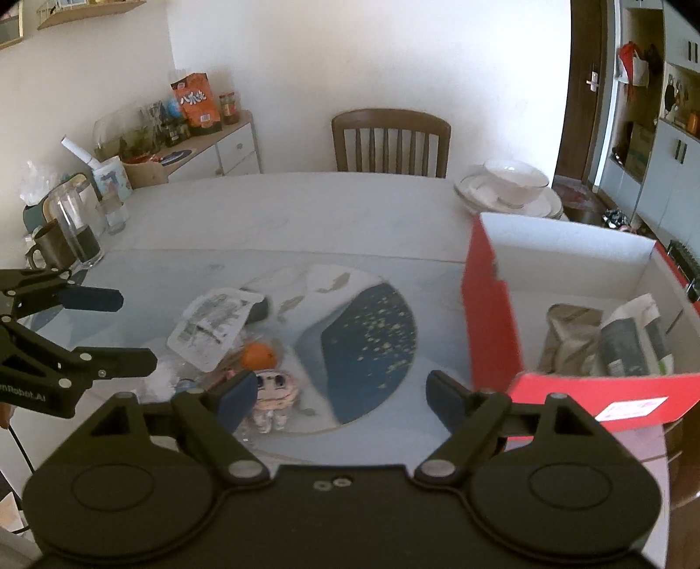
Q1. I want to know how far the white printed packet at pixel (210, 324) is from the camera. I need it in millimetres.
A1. 301 millimetres.

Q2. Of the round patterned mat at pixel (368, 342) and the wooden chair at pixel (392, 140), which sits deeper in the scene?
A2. The wooden chair is deeper.

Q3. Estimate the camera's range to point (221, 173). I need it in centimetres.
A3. Around 106.3 centimetres.

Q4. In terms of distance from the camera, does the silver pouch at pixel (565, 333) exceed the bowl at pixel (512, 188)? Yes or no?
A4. no

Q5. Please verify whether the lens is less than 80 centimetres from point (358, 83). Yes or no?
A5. no

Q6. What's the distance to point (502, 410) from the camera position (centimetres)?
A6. 7.5 centimetres, roughly.

